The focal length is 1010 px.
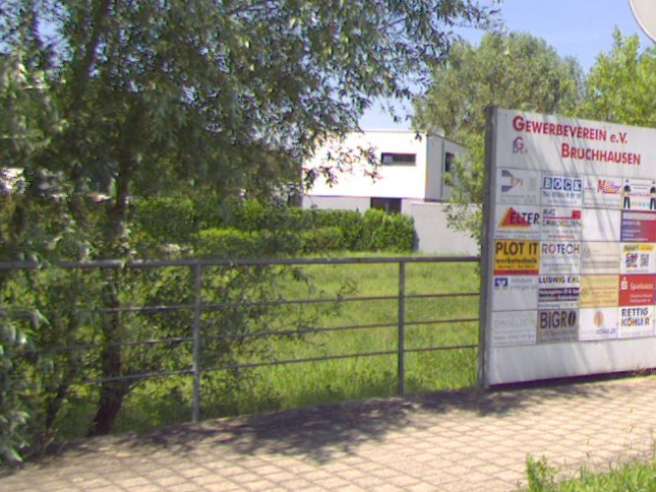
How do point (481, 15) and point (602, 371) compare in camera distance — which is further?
point (602, 371)

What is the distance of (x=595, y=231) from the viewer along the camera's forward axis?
26.6 ft

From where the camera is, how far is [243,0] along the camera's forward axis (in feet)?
22.2

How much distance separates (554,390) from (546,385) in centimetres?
15

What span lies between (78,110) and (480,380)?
11.0 ft

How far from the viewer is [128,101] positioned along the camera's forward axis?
21.1 feet

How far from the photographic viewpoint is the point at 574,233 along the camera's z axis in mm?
7986

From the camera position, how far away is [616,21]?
10.5 metres

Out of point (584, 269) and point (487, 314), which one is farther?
point (584, 269)

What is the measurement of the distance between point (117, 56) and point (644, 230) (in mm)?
4419

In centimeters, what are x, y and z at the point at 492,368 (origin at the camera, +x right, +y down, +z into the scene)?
(125, 89, 755)

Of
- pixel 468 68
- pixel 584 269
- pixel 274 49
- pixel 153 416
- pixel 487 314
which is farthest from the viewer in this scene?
pixel 153 416

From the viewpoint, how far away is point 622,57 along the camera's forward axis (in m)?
11.3

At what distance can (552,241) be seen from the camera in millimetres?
7876

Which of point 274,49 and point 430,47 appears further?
point 430,47

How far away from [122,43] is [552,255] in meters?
3.56

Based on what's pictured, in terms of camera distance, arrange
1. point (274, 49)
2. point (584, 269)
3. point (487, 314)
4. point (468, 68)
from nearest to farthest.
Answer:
point (274, 49), point (468, 68), point (487, 314), point (584, 269)

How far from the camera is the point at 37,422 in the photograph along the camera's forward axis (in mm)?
10277

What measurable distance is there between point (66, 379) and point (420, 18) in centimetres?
374

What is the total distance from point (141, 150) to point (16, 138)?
101 cm

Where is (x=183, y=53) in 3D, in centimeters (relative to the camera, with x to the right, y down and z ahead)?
(-82, -110, 620)

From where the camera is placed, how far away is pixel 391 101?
8.24 metres

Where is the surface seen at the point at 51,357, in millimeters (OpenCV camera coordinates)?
(-1545, 611, 6184)
